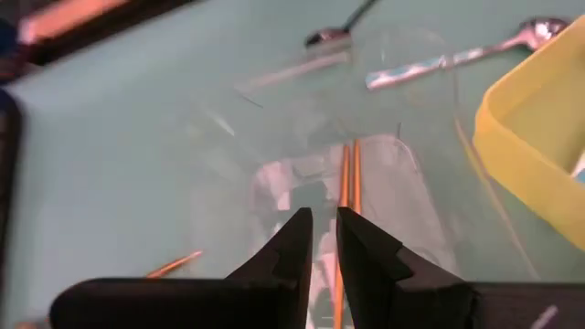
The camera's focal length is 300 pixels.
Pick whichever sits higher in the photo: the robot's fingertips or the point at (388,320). the robot's fingertips
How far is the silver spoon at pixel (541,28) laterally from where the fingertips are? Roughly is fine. right: 0.20 m
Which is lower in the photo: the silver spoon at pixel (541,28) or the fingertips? the fingertips
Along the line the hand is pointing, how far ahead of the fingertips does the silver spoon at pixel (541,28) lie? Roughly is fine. roughly 0.17 m
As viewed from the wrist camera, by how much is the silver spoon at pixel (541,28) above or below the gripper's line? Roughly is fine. up: 0.08 m
